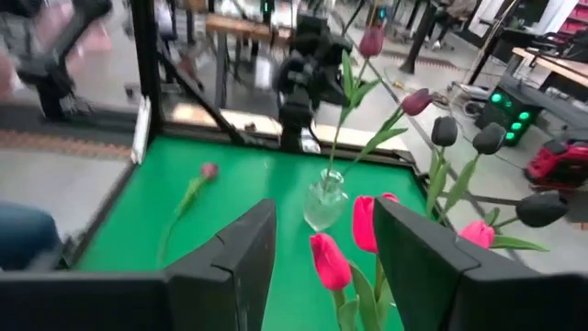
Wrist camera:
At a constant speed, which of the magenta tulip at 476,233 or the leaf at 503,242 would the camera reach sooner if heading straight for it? the magenta tulip
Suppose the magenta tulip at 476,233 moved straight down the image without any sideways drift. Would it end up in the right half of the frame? yes
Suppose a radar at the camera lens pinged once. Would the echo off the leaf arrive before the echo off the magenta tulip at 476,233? no
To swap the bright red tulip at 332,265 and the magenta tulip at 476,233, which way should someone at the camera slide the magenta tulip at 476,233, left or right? left
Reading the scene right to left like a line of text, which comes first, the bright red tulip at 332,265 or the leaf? the leaf
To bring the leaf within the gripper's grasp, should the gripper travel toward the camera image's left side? no
